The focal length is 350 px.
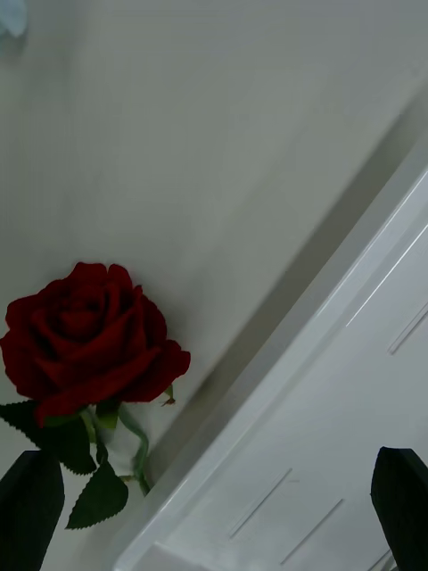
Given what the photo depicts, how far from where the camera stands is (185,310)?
0.219 metres

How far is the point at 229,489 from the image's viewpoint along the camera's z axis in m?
0.242

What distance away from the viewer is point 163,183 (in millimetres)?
200

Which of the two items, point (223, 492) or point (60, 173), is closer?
point (60, 173)

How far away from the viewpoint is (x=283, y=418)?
0.227 meters

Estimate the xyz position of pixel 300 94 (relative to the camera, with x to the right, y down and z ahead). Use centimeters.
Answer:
(5.0, -10.5, 19.0)

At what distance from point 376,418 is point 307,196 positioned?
155mm

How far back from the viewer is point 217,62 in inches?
7.29

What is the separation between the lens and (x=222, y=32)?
0.182 metres

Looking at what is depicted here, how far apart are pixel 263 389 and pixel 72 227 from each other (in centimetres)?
14.4

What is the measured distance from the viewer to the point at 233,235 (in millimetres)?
208

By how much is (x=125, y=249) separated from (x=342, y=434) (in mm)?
188

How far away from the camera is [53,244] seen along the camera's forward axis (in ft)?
0.682

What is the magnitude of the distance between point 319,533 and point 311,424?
0.098 metres

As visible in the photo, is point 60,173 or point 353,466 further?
point 353,466

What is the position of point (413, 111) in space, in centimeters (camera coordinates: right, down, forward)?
(11.3, -9.8, 19.2)

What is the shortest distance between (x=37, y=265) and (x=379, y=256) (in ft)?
0.636

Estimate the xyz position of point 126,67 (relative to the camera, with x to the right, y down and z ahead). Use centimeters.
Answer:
(-4.4, -11.7, 18.5)

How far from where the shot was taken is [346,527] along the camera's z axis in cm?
25.7

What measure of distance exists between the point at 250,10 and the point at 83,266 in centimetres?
16.5
